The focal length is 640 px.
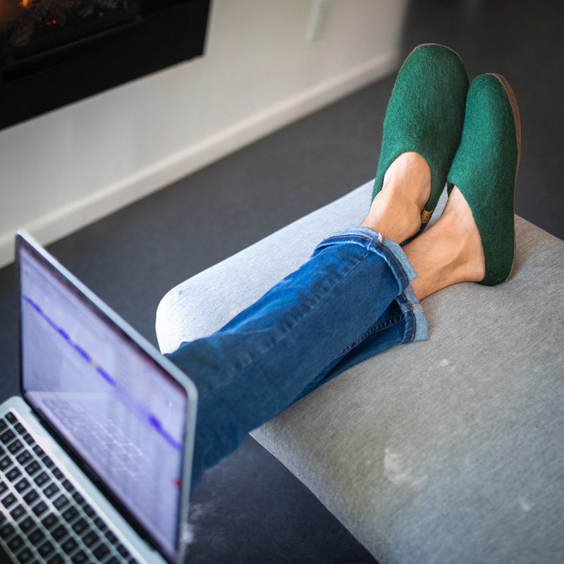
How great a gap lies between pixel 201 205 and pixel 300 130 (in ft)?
1.62

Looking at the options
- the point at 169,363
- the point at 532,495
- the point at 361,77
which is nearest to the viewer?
the point at 169,363

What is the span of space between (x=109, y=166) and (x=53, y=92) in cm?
35

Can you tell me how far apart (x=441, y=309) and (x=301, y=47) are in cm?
117

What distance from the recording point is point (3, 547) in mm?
678

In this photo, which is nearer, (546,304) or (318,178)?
(546,304)

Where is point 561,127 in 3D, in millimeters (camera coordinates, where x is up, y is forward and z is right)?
(511, 2115, 923)

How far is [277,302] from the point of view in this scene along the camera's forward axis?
855 millimetres

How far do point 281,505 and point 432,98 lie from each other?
82 cm

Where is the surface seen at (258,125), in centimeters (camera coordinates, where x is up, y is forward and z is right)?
(47, 195, -7)

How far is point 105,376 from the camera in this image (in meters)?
0.66

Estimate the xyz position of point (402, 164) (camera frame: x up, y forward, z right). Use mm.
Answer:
(213, 1164, 218)

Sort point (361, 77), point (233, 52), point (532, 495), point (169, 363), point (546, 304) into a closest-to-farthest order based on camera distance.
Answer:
point (169, 363) → point (532, 495) → point (546, 304) → point (233, 52) → point (361, 77)

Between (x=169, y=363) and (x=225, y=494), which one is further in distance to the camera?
(x=225, y=494)

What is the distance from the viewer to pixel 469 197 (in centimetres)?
111

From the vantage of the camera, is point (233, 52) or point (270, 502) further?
point (233, 52)

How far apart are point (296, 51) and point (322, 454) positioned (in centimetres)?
139

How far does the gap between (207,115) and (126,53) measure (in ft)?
1.51

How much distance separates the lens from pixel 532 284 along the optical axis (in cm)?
108

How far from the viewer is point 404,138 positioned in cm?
119

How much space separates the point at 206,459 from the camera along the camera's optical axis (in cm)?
74

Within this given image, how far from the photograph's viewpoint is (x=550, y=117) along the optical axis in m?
2.15

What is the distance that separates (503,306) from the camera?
3.41 ft
